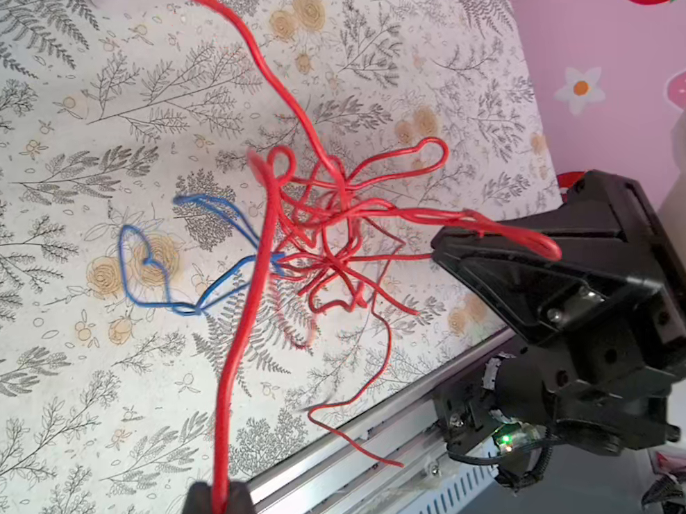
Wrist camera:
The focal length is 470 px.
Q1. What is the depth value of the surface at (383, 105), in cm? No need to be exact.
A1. 53 centimetres

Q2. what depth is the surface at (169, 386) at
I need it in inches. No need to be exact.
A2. 13 inches

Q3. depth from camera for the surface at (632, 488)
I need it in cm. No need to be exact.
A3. 77 centimetres

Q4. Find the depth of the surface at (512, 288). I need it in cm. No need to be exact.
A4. 28 centimetres

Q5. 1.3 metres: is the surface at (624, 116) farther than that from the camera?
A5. no

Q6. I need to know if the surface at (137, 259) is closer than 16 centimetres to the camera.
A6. no

